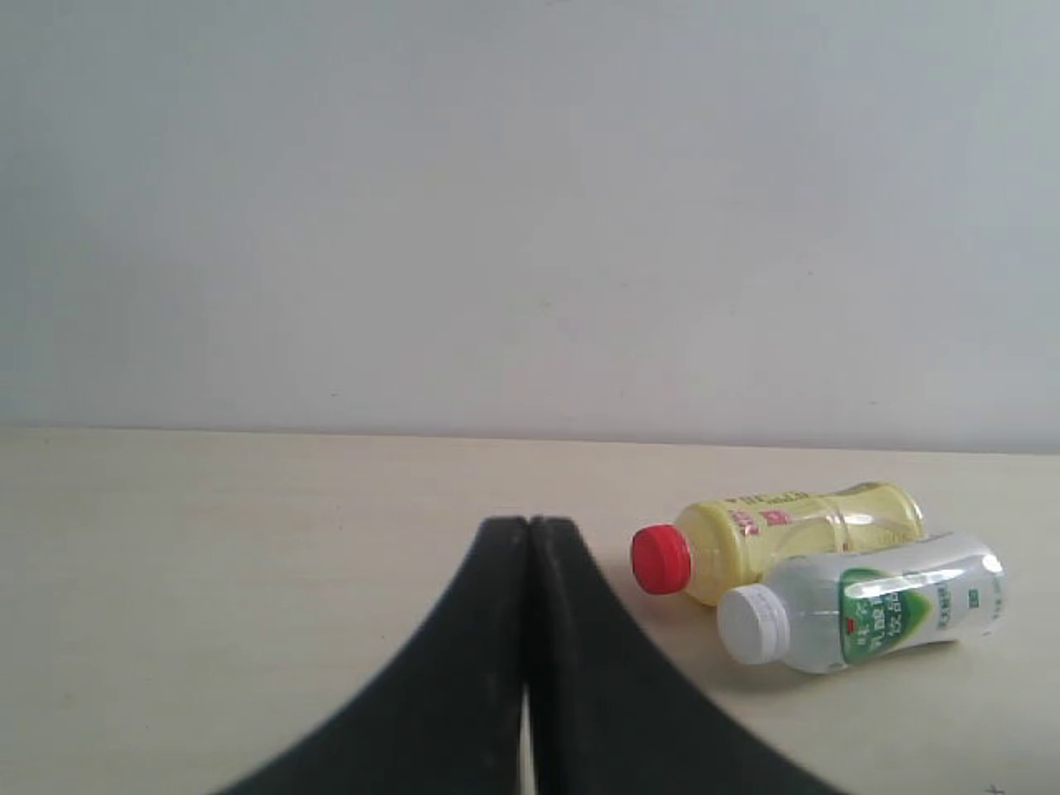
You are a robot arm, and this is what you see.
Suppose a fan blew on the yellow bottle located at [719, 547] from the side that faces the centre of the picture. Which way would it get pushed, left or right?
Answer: Right
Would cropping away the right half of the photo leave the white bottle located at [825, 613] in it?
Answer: No
